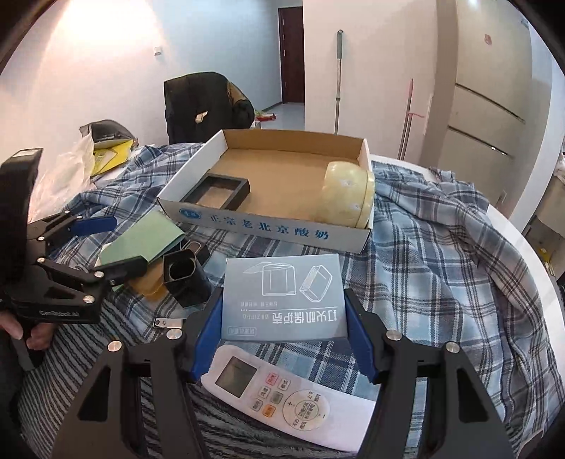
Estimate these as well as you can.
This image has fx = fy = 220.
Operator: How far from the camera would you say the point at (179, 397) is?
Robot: 0.044 m
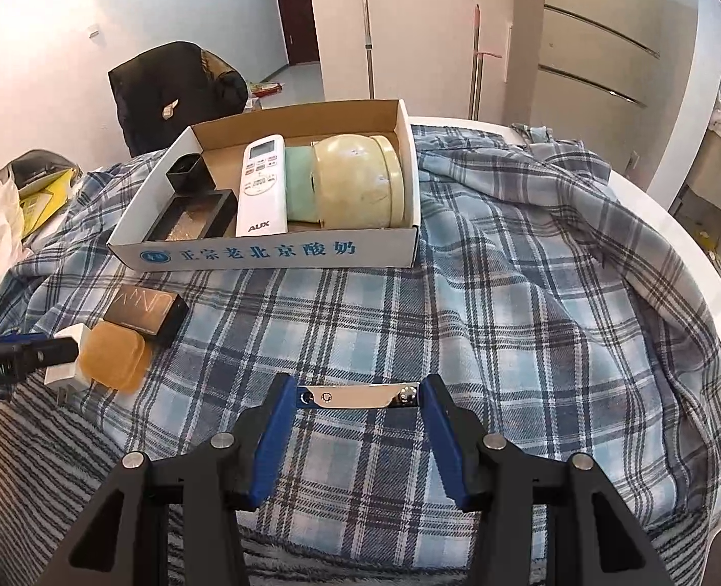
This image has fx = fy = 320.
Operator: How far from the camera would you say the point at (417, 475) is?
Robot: 0.129 m
